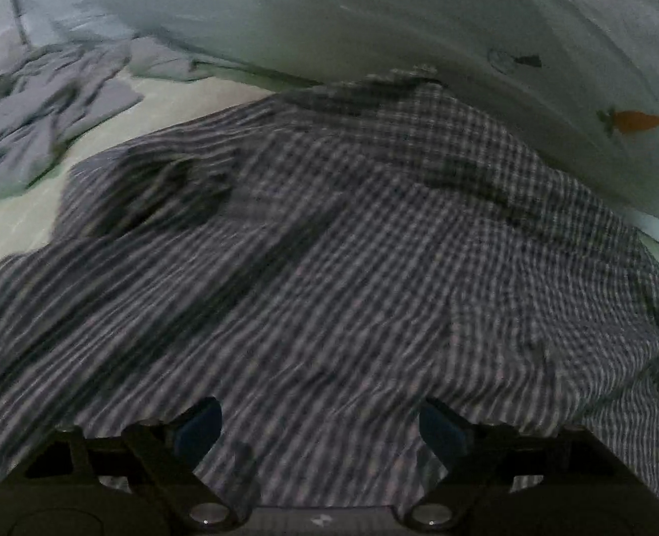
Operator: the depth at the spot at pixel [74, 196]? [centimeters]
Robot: Maybe 22.6 centimeters.
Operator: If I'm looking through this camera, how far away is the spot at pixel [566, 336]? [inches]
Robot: Roughly 10.1 inches.
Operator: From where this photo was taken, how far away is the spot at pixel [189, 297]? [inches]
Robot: 8.3 inches or so.
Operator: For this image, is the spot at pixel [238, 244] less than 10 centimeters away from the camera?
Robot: no
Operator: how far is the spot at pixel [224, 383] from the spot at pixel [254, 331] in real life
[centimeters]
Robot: Roughly 3.7 centimeters in a straight line.
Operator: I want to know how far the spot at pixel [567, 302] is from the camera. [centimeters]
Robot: Looks like 27.8 centimeters.
